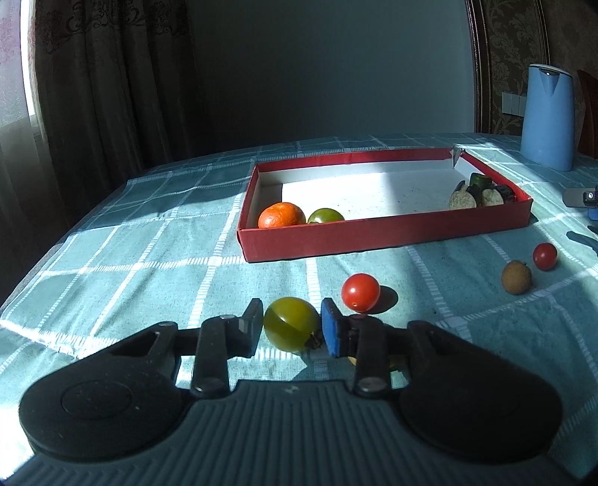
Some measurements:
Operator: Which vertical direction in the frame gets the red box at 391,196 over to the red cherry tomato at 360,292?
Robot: down
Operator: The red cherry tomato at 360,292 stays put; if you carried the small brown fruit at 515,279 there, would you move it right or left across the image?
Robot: left
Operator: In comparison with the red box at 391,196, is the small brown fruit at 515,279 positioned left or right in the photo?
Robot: right
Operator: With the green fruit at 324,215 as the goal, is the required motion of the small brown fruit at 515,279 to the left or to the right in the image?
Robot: left
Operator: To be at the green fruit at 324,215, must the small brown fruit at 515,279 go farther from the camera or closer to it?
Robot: farther
